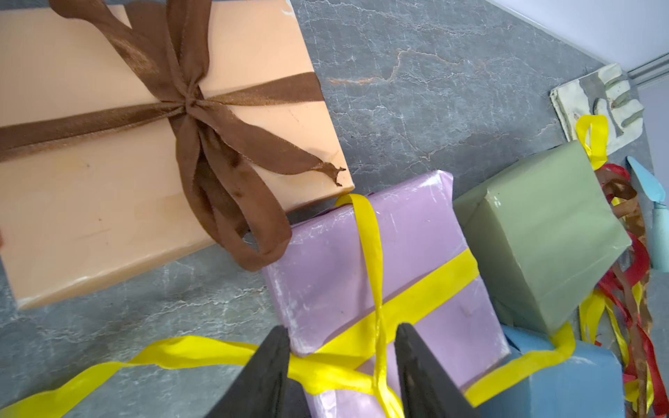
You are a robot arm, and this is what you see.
If you push the tied brown bow at (202, 119) toward the centre of the photo, on which side of it are you, right or left?
left
With y measured upward from the image's bottom edge, which of the yellow ribbon at (376, 253) or the tied brown bow at (202, 119) comes first when sorting by y ascending?
the yellow ribbon
Suppose someone pokes the tan-orange box at (108, 181) so it slides left in the picture; does it go toward the centre or away from the centre of the frame?
away from the centre
If the photo were rotated 360 degrees, which side would the tied brown bow at (202, 119) end up on, right or left?
left
